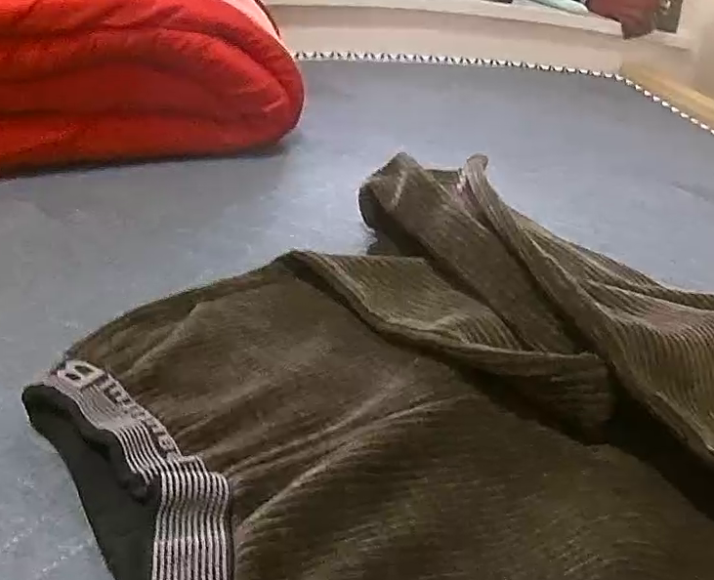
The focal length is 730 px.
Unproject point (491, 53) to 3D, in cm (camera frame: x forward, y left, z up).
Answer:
(154.9, -28.8, 52.8)

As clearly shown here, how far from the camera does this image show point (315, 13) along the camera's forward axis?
140.2 centimetres

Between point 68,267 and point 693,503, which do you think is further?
point 68,267

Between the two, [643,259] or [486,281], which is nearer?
[486,281]

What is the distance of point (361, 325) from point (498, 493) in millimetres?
189

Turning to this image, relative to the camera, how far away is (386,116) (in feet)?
3.630

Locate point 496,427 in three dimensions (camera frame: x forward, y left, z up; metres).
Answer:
(0.437, -0.085, -0.082)

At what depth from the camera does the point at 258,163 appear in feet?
2.896

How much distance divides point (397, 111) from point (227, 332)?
2.345ft

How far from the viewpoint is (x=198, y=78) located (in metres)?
0.824

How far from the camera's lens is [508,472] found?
40.8 centimetres

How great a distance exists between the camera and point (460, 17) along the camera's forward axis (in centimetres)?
148.8

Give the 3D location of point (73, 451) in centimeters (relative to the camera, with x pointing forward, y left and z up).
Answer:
(39.9, 16.5, -8.9)

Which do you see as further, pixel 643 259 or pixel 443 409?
pixel 643 259

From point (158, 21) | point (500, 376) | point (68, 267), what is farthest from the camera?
point (158, 21)

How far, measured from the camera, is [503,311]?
49.9 cm

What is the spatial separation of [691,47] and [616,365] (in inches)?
59.61

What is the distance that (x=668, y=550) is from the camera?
36.4 centimetres

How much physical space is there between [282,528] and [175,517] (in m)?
0.053

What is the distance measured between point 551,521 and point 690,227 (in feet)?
1.986

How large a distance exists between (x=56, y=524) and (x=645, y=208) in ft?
2.564

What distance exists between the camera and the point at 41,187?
796mm

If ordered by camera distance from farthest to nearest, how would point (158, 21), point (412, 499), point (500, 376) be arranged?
point (158, 21), point (500, 376), point (412, 499)
